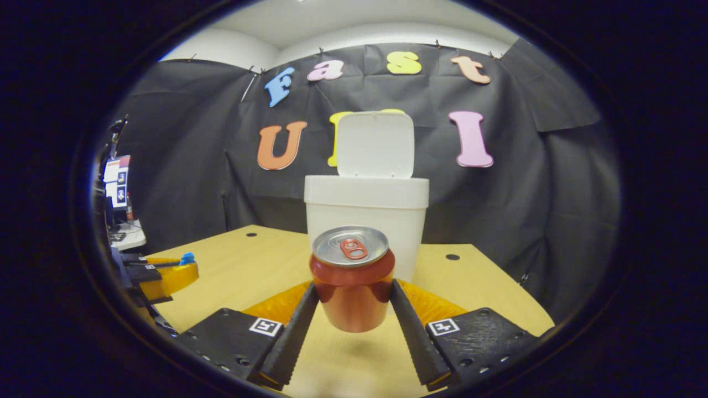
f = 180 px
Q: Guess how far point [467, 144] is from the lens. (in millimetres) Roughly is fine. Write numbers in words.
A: Five hundred seventy-five millimetres.
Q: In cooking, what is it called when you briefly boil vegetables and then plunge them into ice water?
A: Blanching
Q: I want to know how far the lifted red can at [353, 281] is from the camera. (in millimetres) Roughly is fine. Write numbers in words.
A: Ninety-nine millimetres.
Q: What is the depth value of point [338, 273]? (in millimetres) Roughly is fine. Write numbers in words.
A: One hundred one millimetres.
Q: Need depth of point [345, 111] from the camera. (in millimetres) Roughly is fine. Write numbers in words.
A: Seven hundred thirty-two millimetres.
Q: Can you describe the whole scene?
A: A gripper with two dark fingers holds a drink can above a light wooden table. Behind it is a white container with its top flipped open. Dark cloth covers the walls, with large colourful letters fixed to it.
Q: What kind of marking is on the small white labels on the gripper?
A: Black and white square marker patterns
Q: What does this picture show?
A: A wide-angle view of a gripper holding a can in front of an open white container on a table.
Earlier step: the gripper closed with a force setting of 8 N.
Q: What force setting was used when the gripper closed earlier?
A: 8 N
